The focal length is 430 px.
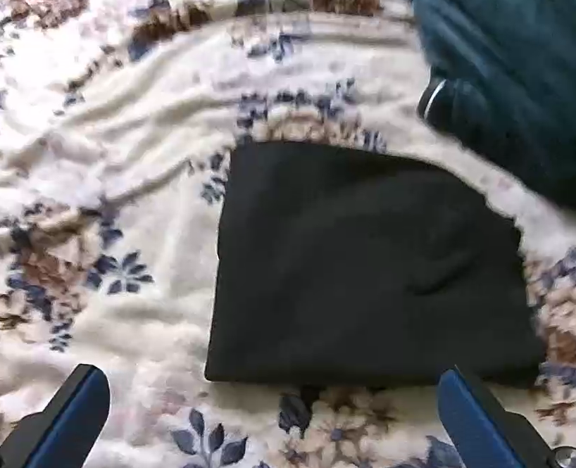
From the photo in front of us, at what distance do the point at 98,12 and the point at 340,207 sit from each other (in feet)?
2.041

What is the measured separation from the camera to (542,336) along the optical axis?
386 mm

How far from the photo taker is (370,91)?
54.8 centimetres

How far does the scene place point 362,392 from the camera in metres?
0.363

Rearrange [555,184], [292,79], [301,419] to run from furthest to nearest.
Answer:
[292,79] → [555,184] → [301,419]

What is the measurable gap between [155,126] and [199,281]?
0.725ft

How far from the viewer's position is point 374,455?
1.088 feet

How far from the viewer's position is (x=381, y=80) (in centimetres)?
55.8

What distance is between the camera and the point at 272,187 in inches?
17.28

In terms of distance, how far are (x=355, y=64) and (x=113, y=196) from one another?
374mm

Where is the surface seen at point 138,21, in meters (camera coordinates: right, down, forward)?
(-0.254, -0.369, 0.647)

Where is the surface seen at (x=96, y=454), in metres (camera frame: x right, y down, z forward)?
(-0.166, 0.194, 0.315)

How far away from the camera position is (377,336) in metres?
0.360

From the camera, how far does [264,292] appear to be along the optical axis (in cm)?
37.6

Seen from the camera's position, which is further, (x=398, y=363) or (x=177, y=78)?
(x=177, y=78)

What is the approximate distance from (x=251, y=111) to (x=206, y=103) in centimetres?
6.1

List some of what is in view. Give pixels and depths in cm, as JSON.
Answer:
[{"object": "bed", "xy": [71, 217], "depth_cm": 43.7}, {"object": "folded garment", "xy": [366, 266], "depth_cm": 39.4}]
